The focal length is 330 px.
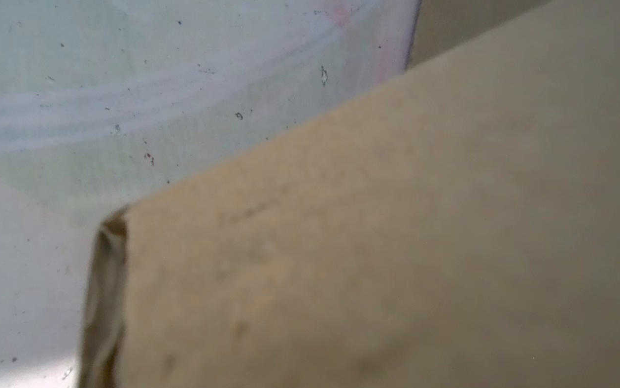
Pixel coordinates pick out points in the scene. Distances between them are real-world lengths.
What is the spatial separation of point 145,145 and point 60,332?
0.243 ft

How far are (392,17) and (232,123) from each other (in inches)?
4.11

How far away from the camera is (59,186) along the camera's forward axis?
107 mm

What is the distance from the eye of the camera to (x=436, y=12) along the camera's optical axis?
8.07 inches

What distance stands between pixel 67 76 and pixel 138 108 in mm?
28

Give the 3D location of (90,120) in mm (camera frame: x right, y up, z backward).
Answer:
(-84, 27, -114)

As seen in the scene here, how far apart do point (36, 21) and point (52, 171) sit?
0.171 ft

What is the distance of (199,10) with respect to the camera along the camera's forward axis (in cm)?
13.9

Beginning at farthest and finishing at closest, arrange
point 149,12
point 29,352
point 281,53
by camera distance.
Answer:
point 281,53
point 149,12
point 29,352

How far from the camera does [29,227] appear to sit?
101 mm

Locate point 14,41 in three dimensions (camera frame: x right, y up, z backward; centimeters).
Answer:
(-10.7, 5.3, -10.3)

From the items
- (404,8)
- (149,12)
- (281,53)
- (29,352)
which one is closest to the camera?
(29,352)

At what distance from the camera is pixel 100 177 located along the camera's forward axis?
0.114 m

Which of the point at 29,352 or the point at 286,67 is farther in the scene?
the point at 286,67

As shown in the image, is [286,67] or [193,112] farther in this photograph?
[286,67]

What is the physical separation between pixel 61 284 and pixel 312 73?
138 millimetres

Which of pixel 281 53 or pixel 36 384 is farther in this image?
pixel 281 53

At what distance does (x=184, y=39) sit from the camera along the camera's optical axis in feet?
0.442

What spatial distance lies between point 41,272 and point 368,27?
18.2cm

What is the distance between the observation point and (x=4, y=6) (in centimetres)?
10.2

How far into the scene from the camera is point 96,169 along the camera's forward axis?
0.114 m

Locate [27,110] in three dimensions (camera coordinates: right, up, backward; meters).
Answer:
(-0.103, 0.029, -0.103)

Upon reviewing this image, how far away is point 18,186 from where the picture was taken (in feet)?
0.328
